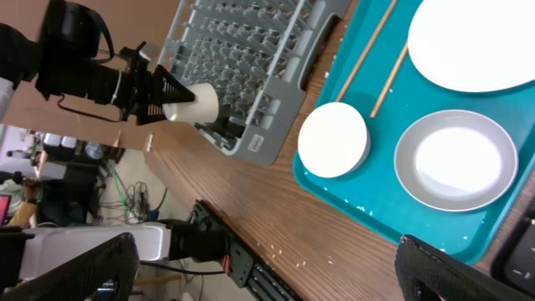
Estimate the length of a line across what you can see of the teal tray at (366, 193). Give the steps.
Actual span ≈ 26.8 cm
Edge pixels: (351, 86), (516, 197)
Span in the image = √((516 - 351)² + (197 - 86)²) = 199 px
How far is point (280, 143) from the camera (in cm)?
55.1
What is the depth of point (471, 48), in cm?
35.4
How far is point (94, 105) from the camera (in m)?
0.82
